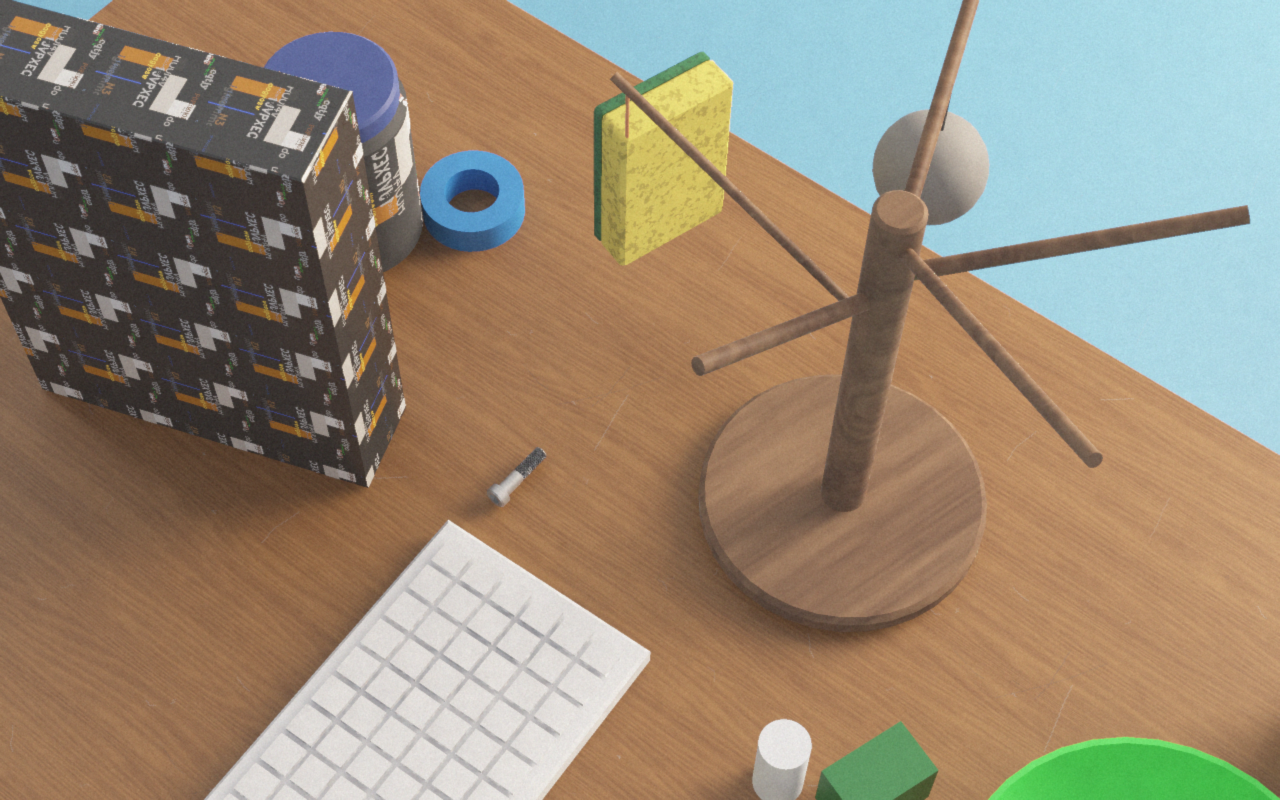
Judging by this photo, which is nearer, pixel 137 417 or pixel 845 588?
pixel 845 588

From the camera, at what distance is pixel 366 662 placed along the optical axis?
0.975 meters

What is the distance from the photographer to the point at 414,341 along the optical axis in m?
1.099

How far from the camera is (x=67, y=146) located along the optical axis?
0.863 meters

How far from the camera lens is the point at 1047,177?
1985 mm

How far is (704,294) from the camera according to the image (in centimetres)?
111.8

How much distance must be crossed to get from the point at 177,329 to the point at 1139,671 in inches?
20.31

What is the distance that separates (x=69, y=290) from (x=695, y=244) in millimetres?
359

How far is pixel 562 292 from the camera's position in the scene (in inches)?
44.01

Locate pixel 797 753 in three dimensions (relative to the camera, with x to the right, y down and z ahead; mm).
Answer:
(74, 167, 919)

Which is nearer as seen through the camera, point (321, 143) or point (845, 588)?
point (321, 143)

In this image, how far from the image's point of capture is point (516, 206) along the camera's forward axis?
1127mm

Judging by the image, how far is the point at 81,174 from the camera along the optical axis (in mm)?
879

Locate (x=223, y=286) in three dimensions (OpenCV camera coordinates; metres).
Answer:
(-0.196, -0.054, 0.920)

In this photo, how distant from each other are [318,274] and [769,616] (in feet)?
0.983

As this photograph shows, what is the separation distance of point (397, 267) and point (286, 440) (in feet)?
0.472

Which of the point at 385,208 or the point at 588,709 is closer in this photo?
the point at 588,709
